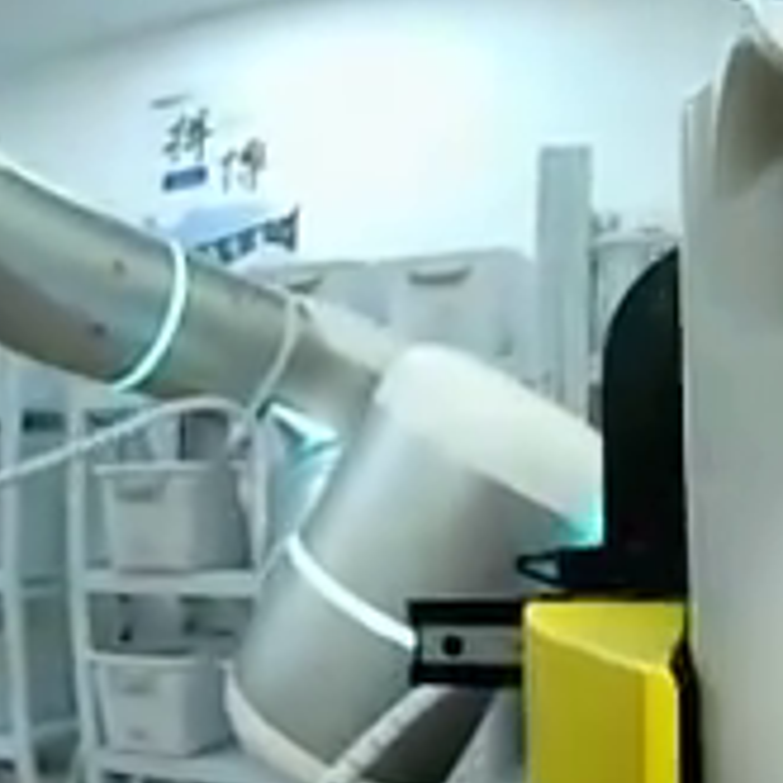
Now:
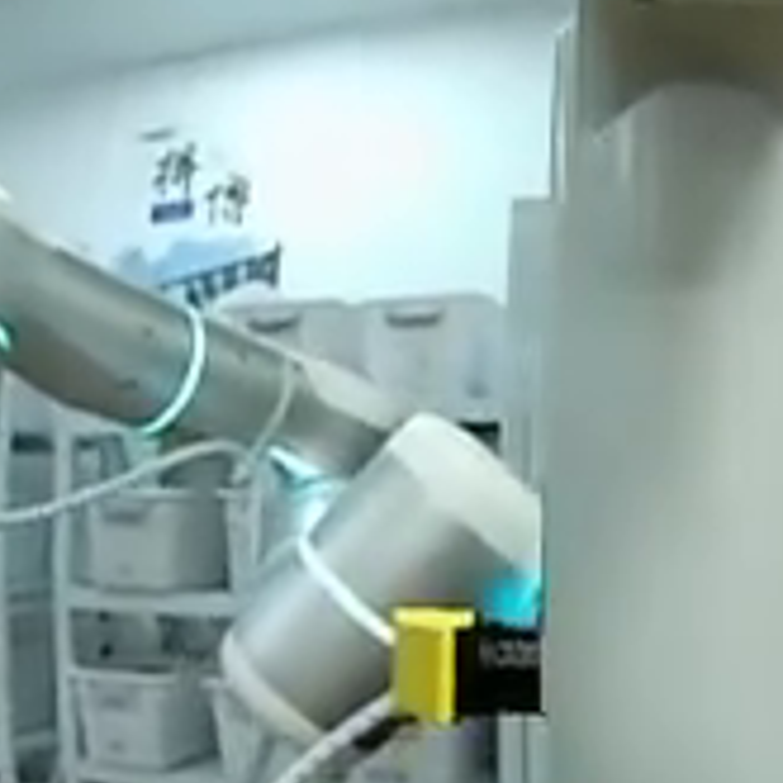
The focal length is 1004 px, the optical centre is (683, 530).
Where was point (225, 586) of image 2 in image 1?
[245, 563]
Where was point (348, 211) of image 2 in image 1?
[370, 170]
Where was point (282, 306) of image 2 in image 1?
[300, 268]
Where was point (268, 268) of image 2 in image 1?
[286, 231]
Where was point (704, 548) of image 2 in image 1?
moved
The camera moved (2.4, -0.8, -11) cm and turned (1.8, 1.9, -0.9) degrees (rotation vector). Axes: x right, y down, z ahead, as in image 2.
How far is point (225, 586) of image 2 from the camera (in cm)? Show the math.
Match in image 1: (245, 563)
Lens distortion: too large to triangulate
Depth ~ 212.3 cm
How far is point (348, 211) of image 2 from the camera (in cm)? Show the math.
Match in image 1: (370, 170)
Lens distortion: too large to triangulate
Depth ~ 256.2 cm
